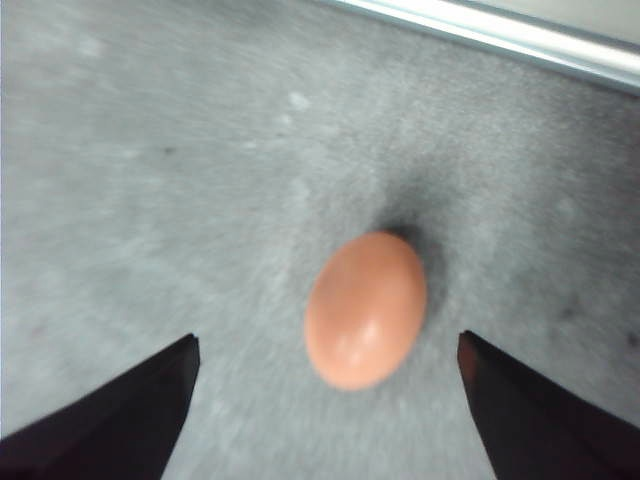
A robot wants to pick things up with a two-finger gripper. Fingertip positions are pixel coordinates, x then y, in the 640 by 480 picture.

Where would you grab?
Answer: [[304, 262], [439, 357]]

